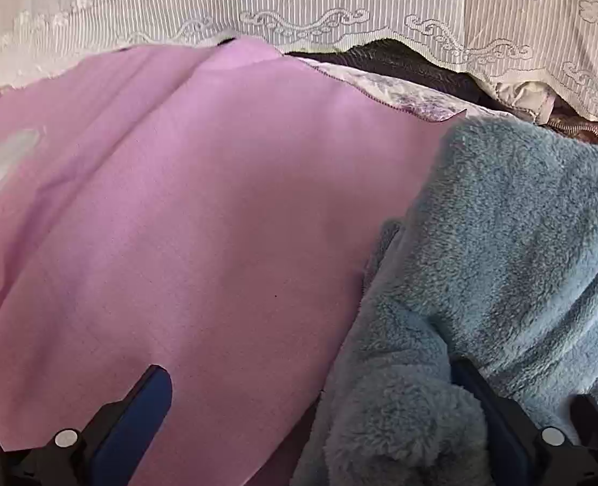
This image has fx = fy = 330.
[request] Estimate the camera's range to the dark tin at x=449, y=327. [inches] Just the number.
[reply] not in this picture
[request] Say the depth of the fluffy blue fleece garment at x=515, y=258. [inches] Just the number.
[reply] 3.5
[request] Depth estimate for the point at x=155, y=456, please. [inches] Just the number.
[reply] 3.7
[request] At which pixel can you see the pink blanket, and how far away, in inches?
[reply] x=180, y=225, 6.8 inches
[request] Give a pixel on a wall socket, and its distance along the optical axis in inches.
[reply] wall socket not visible
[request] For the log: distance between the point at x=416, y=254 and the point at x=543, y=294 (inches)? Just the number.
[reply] 1.8
